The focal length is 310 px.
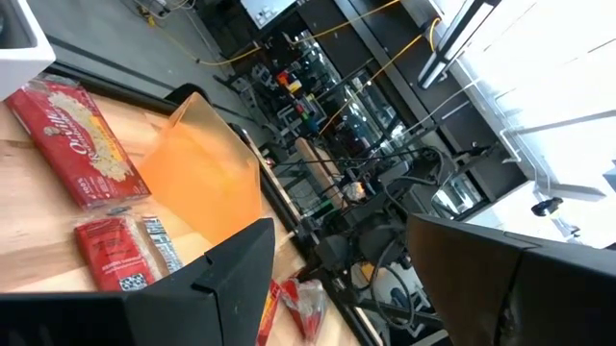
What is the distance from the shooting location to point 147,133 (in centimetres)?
47.8

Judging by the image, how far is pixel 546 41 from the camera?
10.435 ft

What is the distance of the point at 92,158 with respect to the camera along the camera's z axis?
0.322m

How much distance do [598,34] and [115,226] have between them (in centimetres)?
382.4

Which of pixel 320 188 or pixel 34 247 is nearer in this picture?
pixel 34 247

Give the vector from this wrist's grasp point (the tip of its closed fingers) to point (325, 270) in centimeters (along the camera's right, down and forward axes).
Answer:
(1.6, 14.6, 43.5)

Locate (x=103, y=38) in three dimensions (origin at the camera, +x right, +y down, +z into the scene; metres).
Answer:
(-1.420, -0.942, 2.112)

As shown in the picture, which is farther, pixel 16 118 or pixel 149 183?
pixel 149 183

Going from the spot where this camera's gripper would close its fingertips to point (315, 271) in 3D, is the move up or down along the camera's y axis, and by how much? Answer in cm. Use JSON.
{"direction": "down", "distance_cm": 14.9}

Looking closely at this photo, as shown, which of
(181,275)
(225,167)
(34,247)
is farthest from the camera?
(225,167)

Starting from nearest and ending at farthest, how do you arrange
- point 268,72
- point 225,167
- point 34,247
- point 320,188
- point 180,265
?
point 34,247, point 180,265, point 225,167, point 320,188, point 268,72

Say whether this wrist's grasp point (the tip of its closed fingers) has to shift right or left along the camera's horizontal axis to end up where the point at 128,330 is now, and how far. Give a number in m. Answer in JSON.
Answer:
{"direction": "left", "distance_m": 0.033}

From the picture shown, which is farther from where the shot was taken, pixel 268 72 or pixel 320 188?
pixel 268 72

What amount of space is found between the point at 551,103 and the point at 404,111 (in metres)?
1.671

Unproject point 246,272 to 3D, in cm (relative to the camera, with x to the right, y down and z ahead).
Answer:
(-1.6, 2.4, 7.8)

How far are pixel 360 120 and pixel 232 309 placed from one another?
13.881ft

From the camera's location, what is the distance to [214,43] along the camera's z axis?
4.217m

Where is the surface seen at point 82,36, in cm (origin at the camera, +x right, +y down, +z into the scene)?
(-141.1, -86.7, 190.4)

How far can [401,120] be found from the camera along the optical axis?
4.377 m

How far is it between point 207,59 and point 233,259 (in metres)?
4.468

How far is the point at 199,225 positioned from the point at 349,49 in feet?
13.828

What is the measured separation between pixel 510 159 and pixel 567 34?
187.6 cm

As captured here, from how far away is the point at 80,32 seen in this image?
191.2 centimetres

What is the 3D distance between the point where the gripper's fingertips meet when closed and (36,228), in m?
0.274

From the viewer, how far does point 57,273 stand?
24.5 centimetres

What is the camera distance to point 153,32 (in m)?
3.085

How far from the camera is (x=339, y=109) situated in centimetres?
409.4
